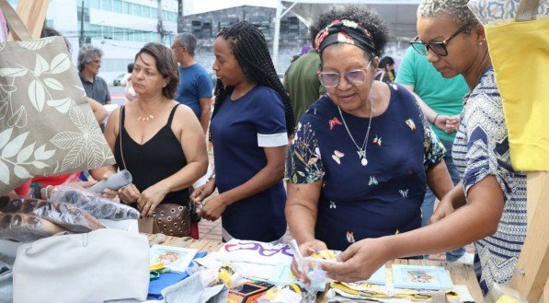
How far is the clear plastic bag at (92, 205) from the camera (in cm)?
139.6
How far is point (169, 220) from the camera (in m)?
2.31
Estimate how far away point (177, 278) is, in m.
1.44
